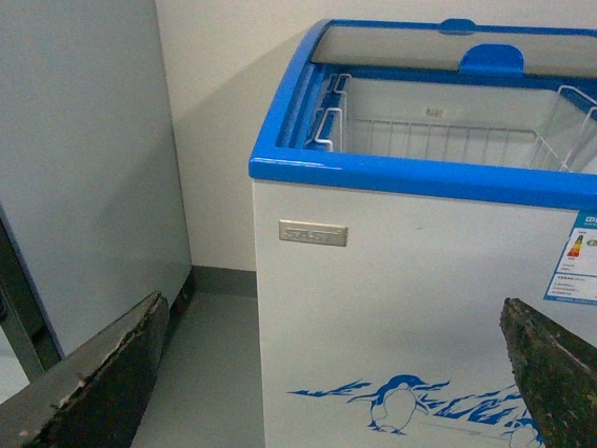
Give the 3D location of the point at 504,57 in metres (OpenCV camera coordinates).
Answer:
(0.265, -0.214, 0.535)

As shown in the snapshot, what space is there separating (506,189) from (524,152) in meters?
0.572

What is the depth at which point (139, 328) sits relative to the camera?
0.083m

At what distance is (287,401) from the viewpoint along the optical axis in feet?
1.897

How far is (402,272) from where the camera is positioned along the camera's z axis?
436mm

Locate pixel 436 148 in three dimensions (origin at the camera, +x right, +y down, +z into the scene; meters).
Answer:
(0.293, -0.161, 0.891)

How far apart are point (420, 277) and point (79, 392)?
0.404 m

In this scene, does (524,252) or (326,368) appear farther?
(326,368)

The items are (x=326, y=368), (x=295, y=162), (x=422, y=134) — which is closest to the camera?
(x=295, y=162)

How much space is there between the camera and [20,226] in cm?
58.1

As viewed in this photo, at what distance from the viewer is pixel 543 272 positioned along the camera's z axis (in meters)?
0.411

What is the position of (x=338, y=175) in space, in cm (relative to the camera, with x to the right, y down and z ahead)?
(3.7, -4.5, 39.0)

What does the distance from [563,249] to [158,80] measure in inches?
33.11

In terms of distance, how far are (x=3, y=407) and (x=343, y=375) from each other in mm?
507

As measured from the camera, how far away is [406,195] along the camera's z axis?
39.1cm

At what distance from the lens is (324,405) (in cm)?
57.1

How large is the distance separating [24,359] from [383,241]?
0.591 metres

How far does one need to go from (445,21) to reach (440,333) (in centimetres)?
58.2

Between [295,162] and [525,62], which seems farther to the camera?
[525,62]

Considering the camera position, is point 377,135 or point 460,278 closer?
point 460,278

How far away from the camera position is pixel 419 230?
1.337 ft

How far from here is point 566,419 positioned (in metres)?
0.080

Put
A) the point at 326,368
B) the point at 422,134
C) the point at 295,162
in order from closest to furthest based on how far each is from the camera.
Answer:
1. the point at 295,162
2. the point at 326,368
3. the point at 422,134
